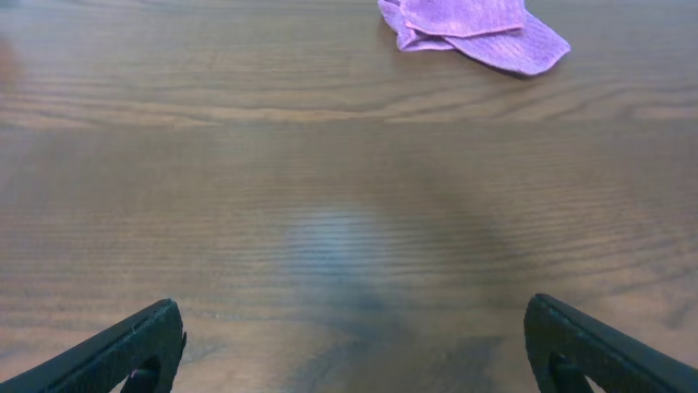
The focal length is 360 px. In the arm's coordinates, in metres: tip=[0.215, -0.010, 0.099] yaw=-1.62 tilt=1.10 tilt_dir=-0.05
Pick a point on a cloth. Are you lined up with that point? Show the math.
Cloth: pixel (488, 28)
Where the gripper would land if lowered vertically: below the image
Offset right in the image ≈ 0.142 m
Offset up in the image ≈ 0.323 m
Image right, in the arm's axes = (cos(yaw), sin(yaw)) = (cos(-1.62), sin(-1.62)) = (-0.049, -0.999)
Image up, in the arm's axes = (-sin(yaw), cos(yaw)) = (0.999, -0.049)
Move = offset right × image right + offset up × image up = 0.142 × (-0.049, -0.999) + 0.323 × (0.999, -0.049) = (0.316, -0.158) m
New position = tip + move = (0.215, -0.010) + (0.316, -0.158) = (0.531, -0.168) m
Length of the move = √(0.316² + (-0.158)²) = 0.353 m
Lined up (within 0.02 m)? 0.353 ≥ 0.02, so no
